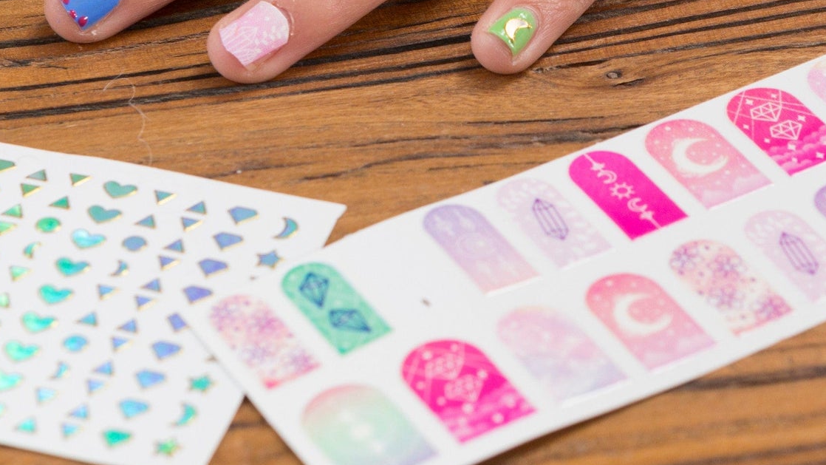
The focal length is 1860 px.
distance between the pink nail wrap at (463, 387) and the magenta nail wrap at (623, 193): 33 millimetres
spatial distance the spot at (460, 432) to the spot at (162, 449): 31 millimetres
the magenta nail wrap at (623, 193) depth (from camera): 218 millimetres
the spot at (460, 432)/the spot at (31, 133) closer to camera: the spot at (460, 432)
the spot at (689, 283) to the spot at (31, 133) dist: 81 millimetres
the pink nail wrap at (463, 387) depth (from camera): 200 millimetres
